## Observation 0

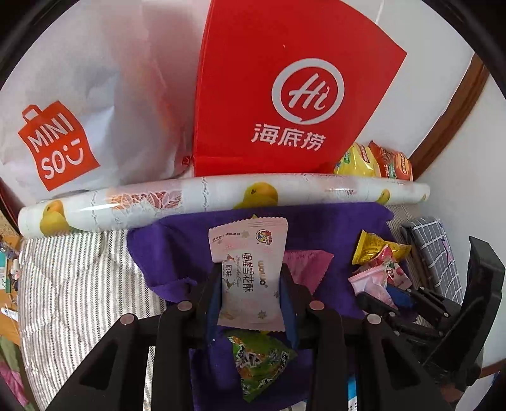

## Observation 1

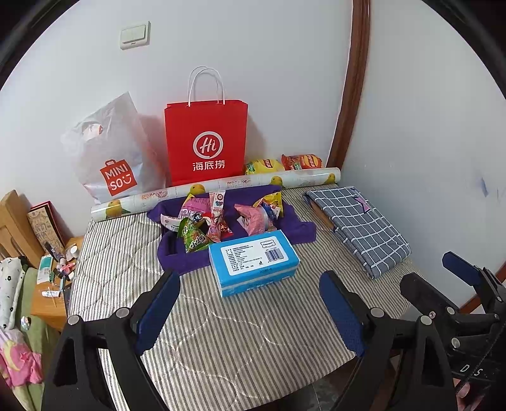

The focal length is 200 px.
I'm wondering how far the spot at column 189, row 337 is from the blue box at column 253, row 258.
Roughly 7.2 inches.

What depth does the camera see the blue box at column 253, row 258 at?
Roughly 13.7 inches.

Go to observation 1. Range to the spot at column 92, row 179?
Roughly 16.0 inches.

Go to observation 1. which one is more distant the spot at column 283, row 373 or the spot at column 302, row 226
The spot at column 302, row 226.

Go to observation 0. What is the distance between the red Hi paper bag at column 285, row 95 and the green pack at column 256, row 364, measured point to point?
Roughly 9.6 inches.

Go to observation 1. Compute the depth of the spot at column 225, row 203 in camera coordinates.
Roughly 21.7 inches.

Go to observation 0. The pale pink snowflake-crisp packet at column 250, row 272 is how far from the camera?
Roughly 4.3 inches.

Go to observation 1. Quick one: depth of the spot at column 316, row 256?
Roughly 17.2 inches.

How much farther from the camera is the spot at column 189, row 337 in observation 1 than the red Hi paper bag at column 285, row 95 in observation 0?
4.3 inches.

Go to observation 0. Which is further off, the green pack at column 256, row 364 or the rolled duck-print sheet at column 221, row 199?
The rolled duck-print sheet.

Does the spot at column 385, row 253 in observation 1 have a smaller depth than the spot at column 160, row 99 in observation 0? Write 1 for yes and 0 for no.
0

